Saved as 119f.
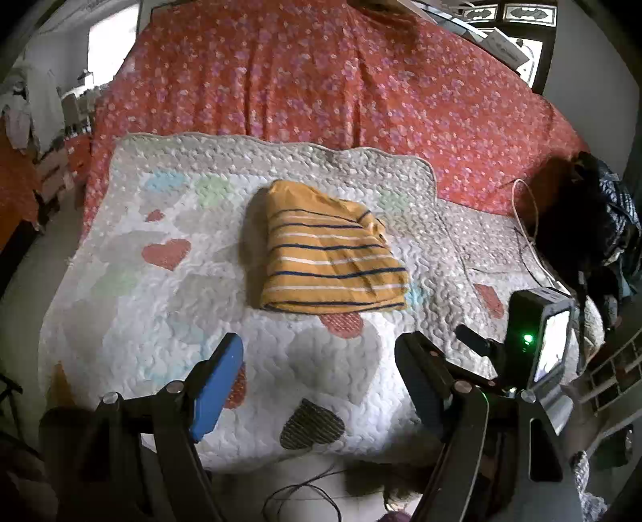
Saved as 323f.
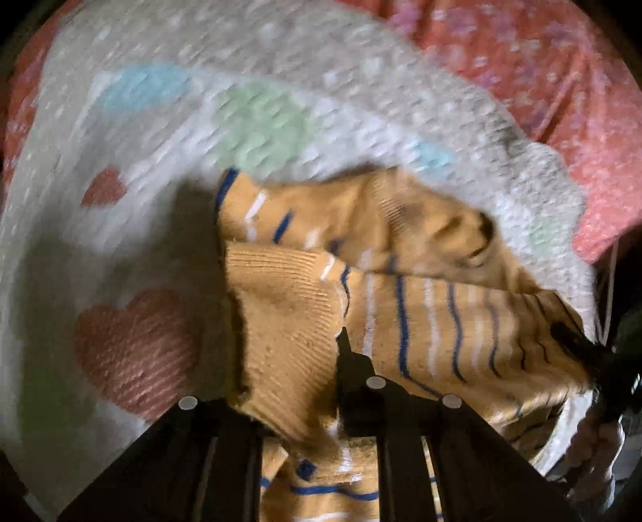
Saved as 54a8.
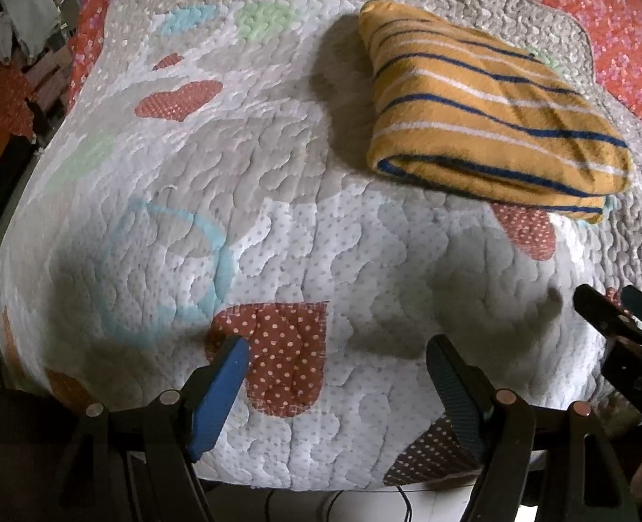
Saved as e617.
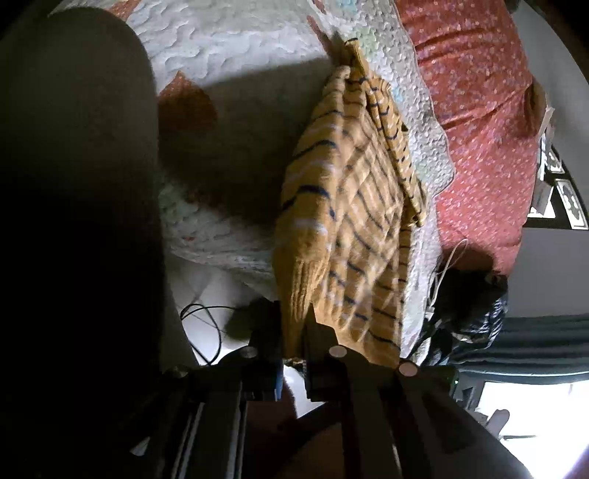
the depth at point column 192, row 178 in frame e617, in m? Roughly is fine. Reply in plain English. The camera is 0.18 meters from point column 192, row 178 in frame e617.
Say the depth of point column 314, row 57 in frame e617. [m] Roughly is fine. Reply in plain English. Maybe 0.20 meters.
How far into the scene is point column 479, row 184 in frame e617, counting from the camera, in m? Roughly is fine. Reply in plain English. Roughly 0.61 meters.
